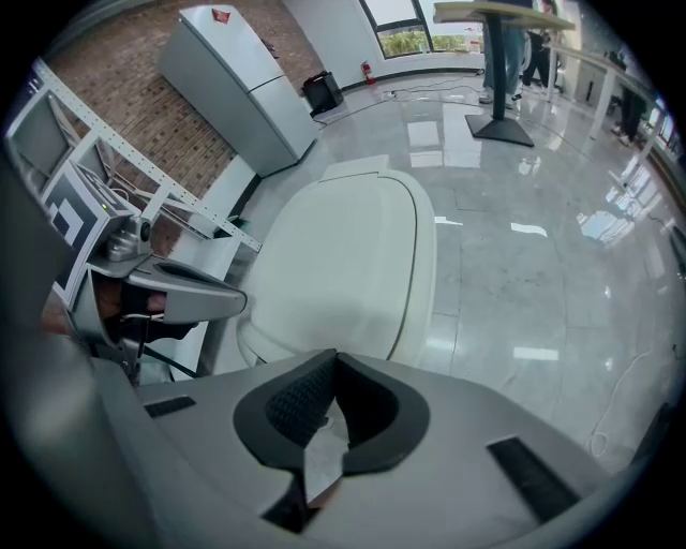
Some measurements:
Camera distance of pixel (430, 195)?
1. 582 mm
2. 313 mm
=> 1
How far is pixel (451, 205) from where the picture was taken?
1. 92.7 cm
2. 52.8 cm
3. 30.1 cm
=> 2
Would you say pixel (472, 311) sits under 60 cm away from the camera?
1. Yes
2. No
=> 1
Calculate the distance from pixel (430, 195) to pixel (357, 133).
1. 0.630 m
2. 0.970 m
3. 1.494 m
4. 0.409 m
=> 2
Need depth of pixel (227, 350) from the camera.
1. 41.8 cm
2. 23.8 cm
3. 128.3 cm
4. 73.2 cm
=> 4
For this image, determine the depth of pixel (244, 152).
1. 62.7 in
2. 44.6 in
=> 2
